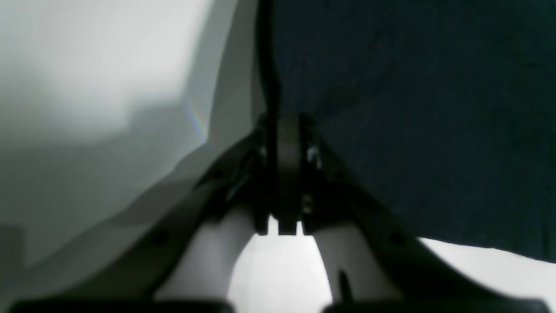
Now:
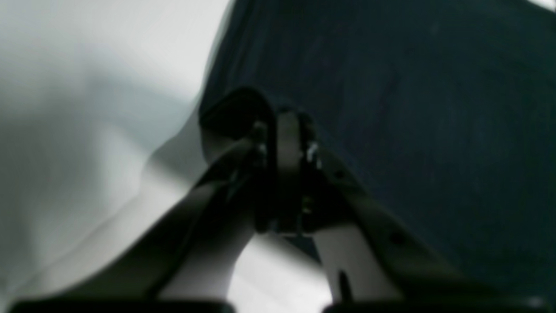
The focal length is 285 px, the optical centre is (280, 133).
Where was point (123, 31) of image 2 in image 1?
out of view
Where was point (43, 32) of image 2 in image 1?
out of view
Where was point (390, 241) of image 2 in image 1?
on the gripper
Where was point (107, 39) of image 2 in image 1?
out of view
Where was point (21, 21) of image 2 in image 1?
out of view
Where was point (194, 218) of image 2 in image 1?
on the gripper
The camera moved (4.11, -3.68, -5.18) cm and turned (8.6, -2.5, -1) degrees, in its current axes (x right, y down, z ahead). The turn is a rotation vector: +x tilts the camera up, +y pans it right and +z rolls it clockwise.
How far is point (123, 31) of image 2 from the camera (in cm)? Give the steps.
Same point in image 1: out of view, so can't triangulate
Depth by eye ≈ 19.8 cm
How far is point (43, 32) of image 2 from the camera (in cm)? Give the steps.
Same point in image 1: out of view, so can't triangulate
Depth by eye ≈ 18.4 cm
